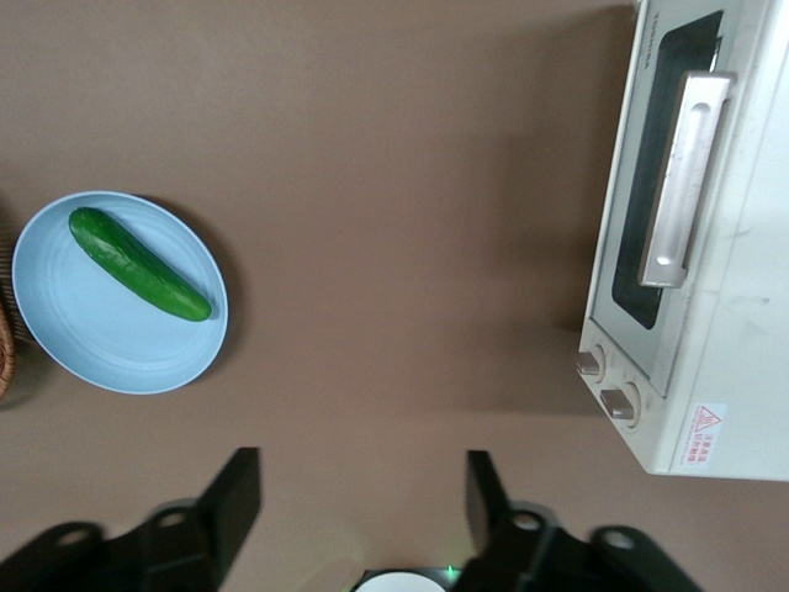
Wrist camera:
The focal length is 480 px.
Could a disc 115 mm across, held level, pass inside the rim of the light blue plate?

Yes

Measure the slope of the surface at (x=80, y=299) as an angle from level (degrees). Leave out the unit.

4

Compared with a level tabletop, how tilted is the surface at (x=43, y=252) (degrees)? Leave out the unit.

27

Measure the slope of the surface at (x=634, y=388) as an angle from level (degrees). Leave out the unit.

88

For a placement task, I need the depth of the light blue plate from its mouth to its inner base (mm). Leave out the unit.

19

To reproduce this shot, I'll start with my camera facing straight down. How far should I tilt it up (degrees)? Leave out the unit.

19

